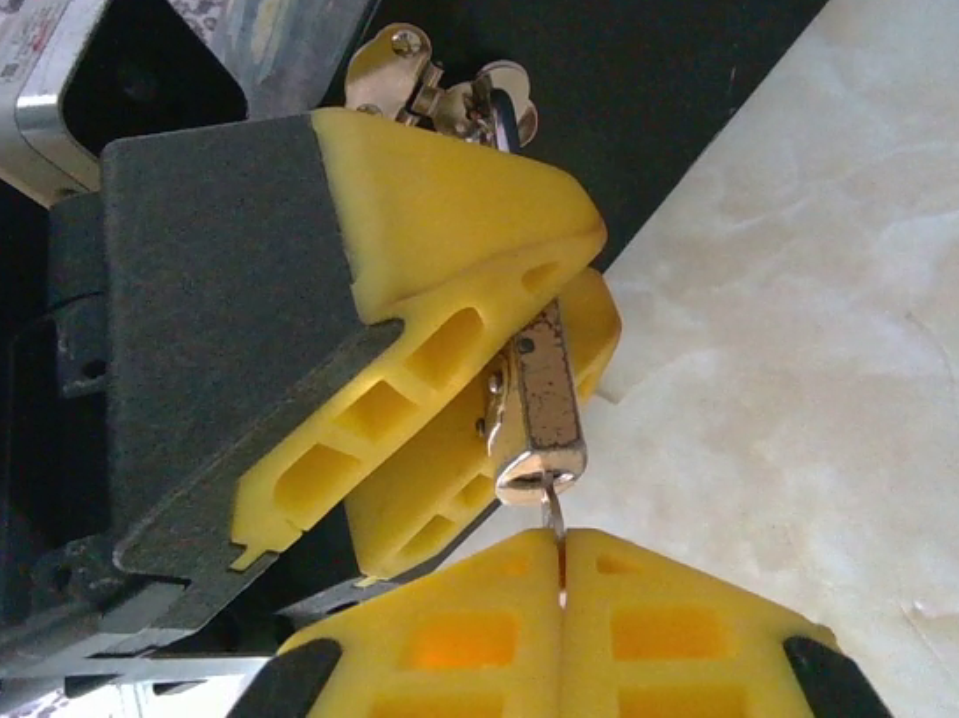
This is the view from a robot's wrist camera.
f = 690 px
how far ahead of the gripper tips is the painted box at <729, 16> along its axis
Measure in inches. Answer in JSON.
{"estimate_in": 3.2}
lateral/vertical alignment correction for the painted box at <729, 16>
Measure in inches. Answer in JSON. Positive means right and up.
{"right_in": 1.4, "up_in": 2.5}
